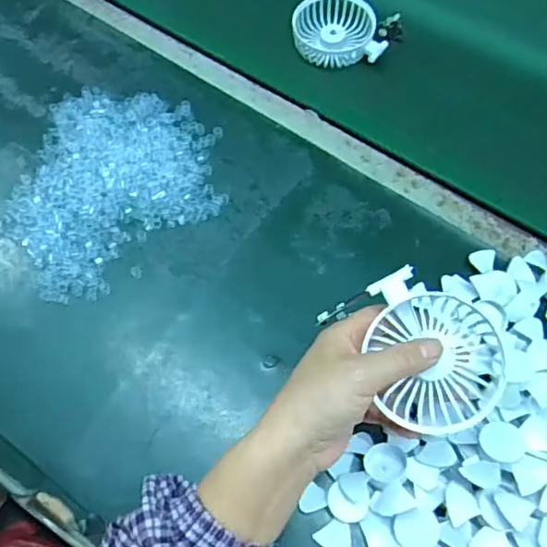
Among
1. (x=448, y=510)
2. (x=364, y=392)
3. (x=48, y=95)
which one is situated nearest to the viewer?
(x=364, y=392)

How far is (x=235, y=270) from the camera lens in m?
0.522

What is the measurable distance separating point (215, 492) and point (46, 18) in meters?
0.592

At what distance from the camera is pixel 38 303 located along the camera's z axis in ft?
1.687

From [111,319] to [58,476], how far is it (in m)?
0.135

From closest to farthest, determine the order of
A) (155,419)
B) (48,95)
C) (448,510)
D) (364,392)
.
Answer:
(364,392) → (448,510) → (155,419) → (48,95)

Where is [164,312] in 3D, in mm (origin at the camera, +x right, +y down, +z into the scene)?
(-98, 35, 509)

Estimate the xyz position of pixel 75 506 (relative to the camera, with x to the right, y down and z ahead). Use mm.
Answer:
(-155, 182, 444)

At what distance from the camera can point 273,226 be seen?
542 millimetres

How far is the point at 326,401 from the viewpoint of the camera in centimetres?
33.8

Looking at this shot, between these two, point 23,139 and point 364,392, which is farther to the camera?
point 23,139

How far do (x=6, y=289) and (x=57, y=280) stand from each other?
0.047 meters

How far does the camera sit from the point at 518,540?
0.398 metres

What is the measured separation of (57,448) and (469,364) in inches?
13.02

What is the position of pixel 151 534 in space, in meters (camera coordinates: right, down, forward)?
(-0.068, 0.146, 0.319)

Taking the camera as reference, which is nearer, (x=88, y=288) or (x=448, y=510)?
(x=448, y=510)

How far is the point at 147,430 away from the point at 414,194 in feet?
1.085

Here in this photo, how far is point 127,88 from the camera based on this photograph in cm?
61.3

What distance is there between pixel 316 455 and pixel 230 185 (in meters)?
0.294

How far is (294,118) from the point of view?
0.597 metres

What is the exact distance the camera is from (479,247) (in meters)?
0.516

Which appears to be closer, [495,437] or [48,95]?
[495,437]

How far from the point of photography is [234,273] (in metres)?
0.521
